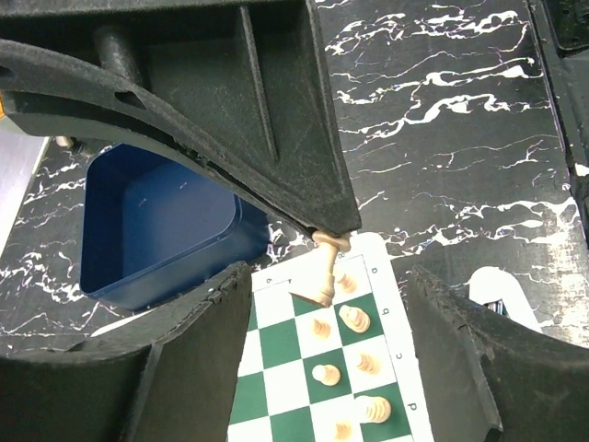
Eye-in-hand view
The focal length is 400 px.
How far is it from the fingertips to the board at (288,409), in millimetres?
220 millimetres

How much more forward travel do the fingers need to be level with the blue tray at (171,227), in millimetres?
205 millimetres

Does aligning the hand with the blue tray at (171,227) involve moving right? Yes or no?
No

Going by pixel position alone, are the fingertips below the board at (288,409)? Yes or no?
No

